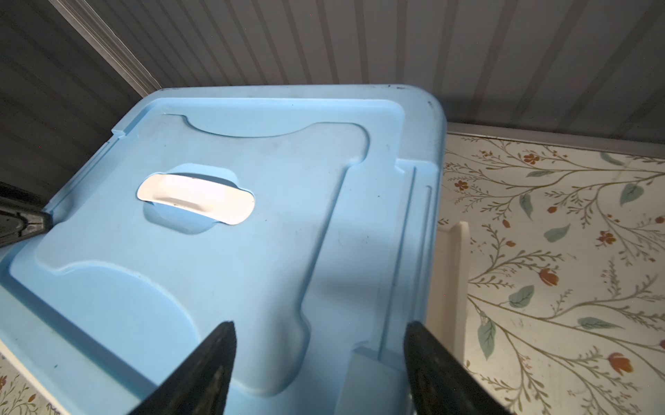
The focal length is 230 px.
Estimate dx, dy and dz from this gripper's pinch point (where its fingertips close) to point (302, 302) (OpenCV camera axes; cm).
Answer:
(-0.9, 0.1, 3.3)

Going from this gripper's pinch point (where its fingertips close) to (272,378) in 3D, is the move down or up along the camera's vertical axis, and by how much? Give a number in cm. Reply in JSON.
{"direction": "down", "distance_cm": 3.5}

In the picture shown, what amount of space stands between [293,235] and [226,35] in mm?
463

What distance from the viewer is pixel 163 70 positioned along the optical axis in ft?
2.041

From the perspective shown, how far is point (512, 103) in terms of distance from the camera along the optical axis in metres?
0.326

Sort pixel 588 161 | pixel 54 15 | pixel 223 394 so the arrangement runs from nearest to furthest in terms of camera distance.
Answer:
pixel 223 394 < pixel 588 161 < pixel 54 15

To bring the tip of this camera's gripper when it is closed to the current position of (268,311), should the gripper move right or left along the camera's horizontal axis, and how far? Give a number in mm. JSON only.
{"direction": "left", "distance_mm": 27}

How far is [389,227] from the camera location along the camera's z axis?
13.1cm

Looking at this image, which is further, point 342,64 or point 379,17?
point 342,64

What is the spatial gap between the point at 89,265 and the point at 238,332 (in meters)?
0.139

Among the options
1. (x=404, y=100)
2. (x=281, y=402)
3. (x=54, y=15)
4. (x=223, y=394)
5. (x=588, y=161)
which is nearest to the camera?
(x=223, y=394)

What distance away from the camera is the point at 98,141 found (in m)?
0.629

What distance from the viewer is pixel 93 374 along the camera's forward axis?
0.129 m

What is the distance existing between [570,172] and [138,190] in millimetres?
472

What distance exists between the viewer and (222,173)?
0.617 ft

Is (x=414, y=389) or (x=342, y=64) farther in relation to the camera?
(x=342, y=64)

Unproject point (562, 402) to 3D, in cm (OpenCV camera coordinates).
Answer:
(20.9, 16.1, 20.0)

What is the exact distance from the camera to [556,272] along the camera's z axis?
24.3cm

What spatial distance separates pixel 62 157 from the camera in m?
0.574

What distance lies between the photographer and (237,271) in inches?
5.57

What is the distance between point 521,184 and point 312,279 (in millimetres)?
312

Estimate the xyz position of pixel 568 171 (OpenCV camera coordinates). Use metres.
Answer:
(0.306, -0.035, 0.286)

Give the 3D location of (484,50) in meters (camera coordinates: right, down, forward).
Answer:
(0.205, -0.178, 0.290)

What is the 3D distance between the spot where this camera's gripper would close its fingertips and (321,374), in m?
0.038

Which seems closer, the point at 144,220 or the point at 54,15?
the point at 144,220

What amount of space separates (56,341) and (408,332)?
0.670 feet

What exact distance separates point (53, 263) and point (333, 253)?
227 mm
